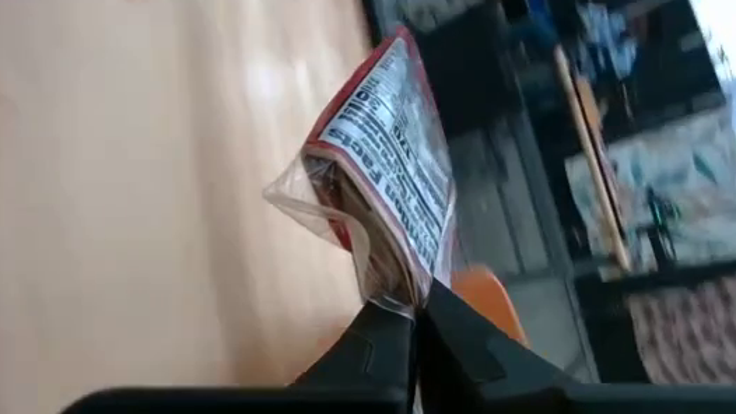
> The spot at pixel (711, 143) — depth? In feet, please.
8.5 feet
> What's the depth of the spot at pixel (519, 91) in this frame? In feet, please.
9.8 feet
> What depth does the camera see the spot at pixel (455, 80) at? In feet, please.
10.2 feet
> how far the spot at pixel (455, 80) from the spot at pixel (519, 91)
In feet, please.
1.4 feet
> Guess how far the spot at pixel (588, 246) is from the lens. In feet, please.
9.3 feet
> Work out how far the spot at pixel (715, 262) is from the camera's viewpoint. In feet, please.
8.4 feet
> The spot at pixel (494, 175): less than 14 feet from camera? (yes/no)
Yes
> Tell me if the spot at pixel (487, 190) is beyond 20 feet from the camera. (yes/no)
No
